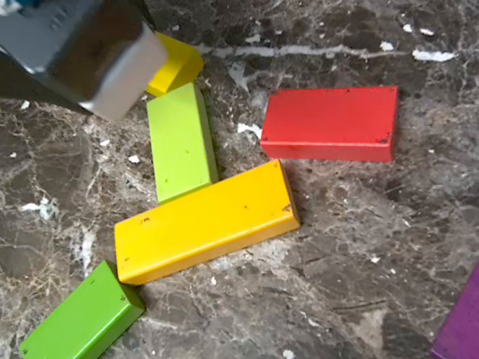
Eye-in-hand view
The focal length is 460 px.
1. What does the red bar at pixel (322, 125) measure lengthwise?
about 5.9 centimeters
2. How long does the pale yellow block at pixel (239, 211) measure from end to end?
about 9.0 centimeters
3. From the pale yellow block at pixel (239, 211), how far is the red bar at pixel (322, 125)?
about 5.3 centimeters
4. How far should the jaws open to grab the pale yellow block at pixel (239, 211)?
about 3.2 centimeters
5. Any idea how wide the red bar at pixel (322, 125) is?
about 3.1 centimeters
